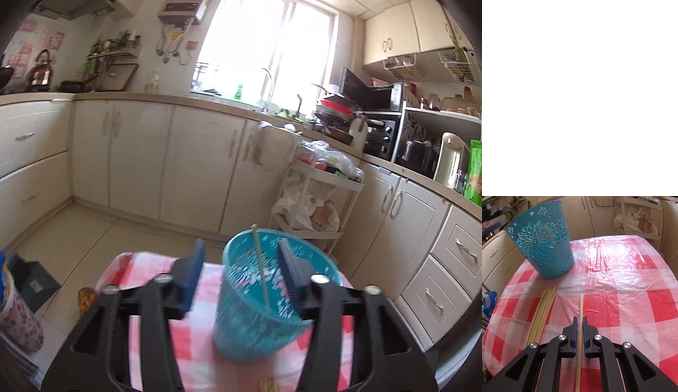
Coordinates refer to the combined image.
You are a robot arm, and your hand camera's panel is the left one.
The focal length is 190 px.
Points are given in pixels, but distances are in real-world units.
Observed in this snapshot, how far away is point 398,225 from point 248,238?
847 millimetres

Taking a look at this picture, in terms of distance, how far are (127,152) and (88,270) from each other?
666mm

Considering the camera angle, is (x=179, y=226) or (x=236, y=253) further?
(x=179, y=226)

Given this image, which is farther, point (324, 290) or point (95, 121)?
point (95, 121)

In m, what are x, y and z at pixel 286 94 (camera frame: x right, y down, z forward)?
(0.400, -0.872, 1.384)

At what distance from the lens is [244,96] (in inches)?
52.88

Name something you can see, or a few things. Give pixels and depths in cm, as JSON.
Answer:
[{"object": "bucket", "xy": [256, 326], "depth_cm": 12.9}]

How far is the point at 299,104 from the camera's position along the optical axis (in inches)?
48.01

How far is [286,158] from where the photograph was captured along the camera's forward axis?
0.809 m

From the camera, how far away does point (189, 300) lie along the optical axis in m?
0.073

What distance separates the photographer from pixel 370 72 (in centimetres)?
111.9

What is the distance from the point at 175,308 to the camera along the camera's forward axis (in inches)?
2.48

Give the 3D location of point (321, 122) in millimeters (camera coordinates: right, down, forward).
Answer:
(488, -436, 970)

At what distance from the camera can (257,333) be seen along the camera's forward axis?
0.132 metres

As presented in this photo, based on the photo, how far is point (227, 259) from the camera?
0.554ft

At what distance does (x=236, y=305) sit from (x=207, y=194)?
34.82 inches

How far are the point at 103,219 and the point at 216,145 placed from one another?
0.881 m

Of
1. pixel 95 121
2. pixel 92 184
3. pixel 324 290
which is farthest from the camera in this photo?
pixel 92 184
